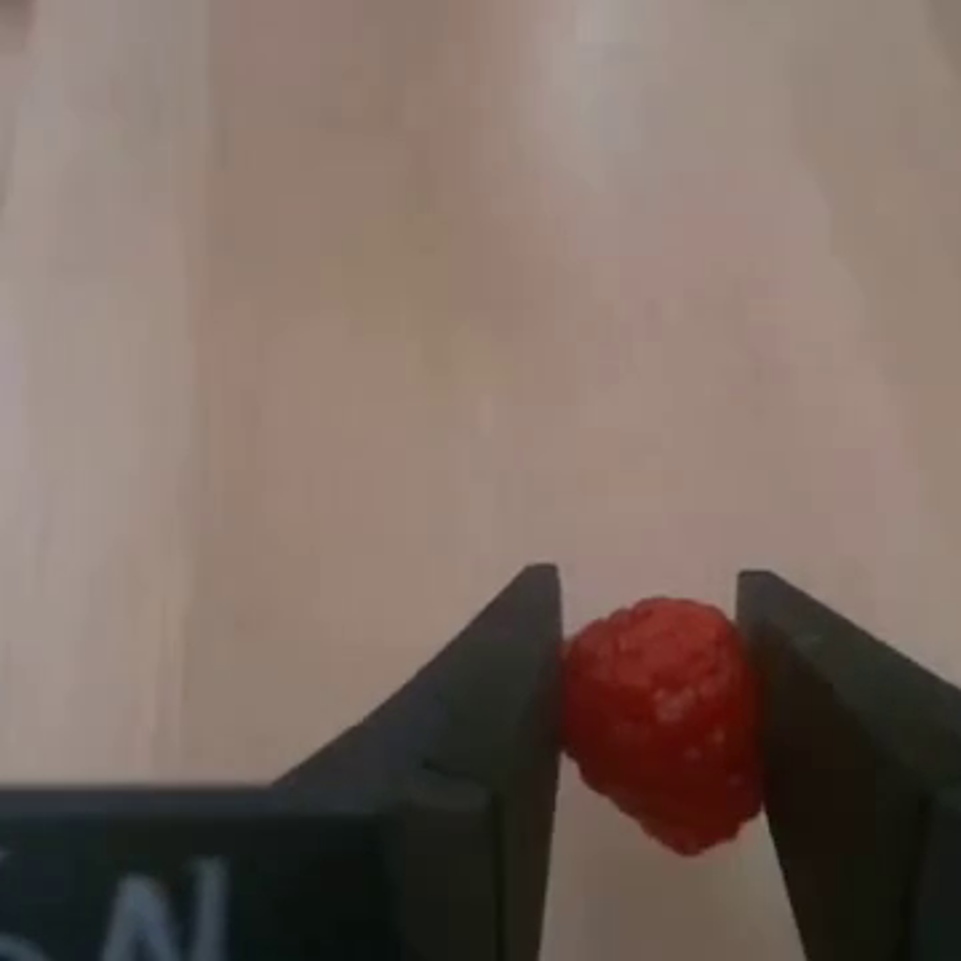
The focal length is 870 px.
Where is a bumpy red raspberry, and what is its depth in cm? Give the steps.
Location: (655, 719)
Edges: (651, 598), (668, 846)
Apparent size = sqrt((668 - 651)^2 + (846 - 598)^2) = 249 px
Physical size: about 2.8 cm
Depth = focal length * physical size / apparent size = 870 * 2.8 / 249 = 9.8 cm
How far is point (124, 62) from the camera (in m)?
0.225
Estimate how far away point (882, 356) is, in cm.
17.9
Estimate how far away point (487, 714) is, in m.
0.068
